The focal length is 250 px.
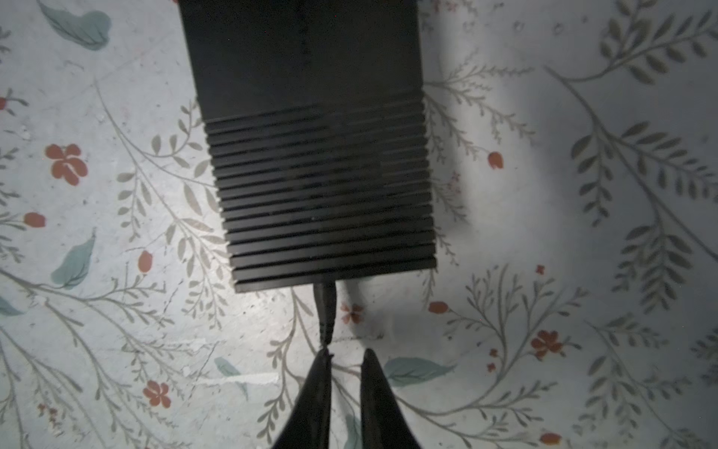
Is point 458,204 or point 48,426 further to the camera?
point 48,426

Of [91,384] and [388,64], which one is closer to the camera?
[388,64]

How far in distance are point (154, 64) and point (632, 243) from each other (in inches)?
7.93

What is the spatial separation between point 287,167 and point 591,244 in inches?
4.90

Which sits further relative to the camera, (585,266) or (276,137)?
(585,266)

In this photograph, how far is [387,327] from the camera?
0.369ft

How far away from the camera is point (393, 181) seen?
0.076 metres

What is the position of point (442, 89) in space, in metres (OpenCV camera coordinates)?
(0.037, -0.046, 0.095)

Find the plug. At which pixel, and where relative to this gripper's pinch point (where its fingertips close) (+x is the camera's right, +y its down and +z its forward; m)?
(326, 311), offset (-0.007, -0.017, 0.004)

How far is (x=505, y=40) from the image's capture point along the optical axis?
0.302ft

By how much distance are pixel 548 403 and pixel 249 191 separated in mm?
156

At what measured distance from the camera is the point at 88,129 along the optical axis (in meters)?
0.101

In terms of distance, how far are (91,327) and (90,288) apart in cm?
1.9

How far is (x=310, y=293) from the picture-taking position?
11.1 centimetres

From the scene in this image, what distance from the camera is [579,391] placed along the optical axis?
0.115 metres

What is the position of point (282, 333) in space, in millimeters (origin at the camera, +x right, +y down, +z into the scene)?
(-29, 49, 114)

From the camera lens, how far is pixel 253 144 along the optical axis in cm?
7.5

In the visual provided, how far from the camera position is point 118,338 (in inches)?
4.60
